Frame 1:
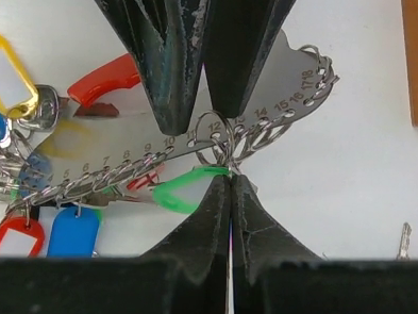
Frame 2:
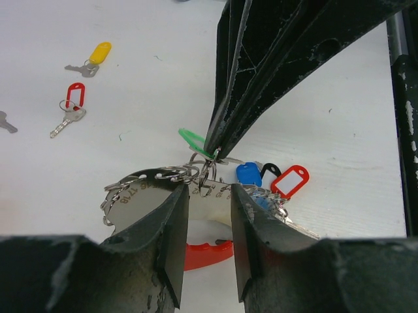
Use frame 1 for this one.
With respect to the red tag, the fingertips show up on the right side of the frame.
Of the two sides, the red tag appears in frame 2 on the right.
